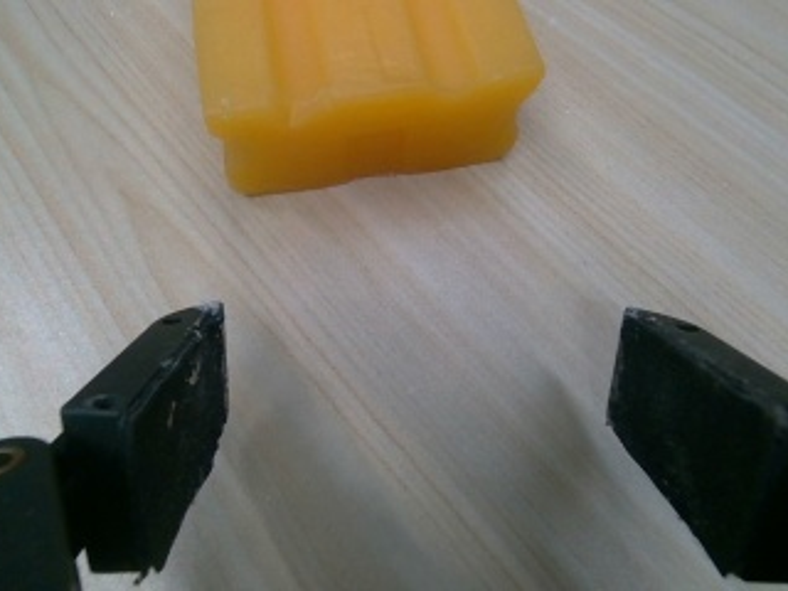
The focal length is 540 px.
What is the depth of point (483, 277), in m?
0.13
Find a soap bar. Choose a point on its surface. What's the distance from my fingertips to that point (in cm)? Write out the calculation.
Where the fingertips would meet: at (408, 326), depth ≈ 11.2 cm
Soap bar: at (358, 87), depth ≈ 11.2 cm
Forward = object depth - fingertip depth = 11.2 - 11.2 = 0.0 cm
Right of the fingertips ≈ -1.0 cm
Down from the fingertips ≈ -5.0 cm
Straight-line distance = √(forward² + right² + down²) = √(0.0² + (-1.0)² + (-5.0)²) = 5.1 cm
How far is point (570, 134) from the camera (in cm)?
14.3
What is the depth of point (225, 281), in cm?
12.6
